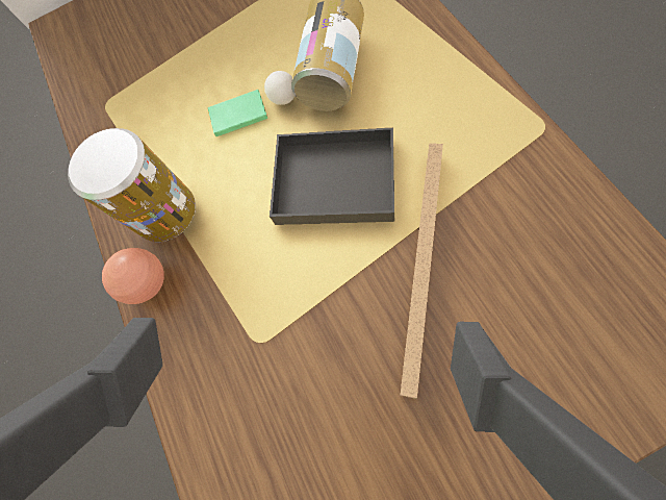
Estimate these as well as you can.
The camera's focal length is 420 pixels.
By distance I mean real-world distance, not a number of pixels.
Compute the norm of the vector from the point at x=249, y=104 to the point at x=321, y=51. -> 11.3 cm
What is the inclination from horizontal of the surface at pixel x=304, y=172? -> 0°
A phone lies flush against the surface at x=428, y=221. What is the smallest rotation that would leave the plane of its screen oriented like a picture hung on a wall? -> 90°
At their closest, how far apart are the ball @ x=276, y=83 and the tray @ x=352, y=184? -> 4.8 cm
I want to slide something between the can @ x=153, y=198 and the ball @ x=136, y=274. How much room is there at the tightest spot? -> 1.7 cm
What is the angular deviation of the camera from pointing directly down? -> 22°
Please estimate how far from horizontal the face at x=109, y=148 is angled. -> 0°
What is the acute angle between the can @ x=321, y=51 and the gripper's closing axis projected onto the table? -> 82°
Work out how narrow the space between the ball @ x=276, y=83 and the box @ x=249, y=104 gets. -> 1.0 cm
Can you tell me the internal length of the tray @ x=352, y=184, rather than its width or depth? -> 12.2 cm
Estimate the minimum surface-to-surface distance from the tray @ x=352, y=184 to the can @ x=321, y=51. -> 3.8 cm
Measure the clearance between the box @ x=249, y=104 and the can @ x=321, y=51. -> 4.2 cm
